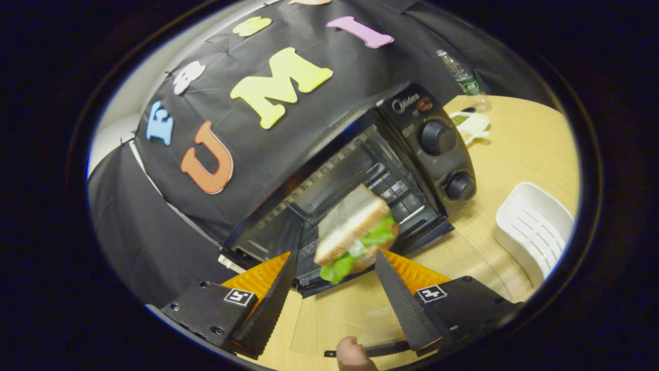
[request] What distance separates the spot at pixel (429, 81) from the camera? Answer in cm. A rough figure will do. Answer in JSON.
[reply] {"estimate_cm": 44}
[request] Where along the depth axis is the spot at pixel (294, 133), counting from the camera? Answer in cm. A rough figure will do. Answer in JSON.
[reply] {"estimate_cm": 55}
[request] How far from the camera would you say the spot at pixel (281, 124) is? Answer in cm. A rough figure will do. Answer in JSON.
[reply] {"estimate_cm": 54}
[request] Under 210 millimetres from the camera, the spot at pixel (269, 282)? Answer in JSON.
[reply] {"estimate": true}
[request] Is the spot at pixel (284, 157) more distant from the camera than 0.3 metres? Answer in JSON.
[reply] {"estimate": true}
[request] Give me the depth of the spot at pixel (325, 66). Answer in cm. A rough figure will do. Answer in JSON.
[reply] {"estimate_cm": 45}
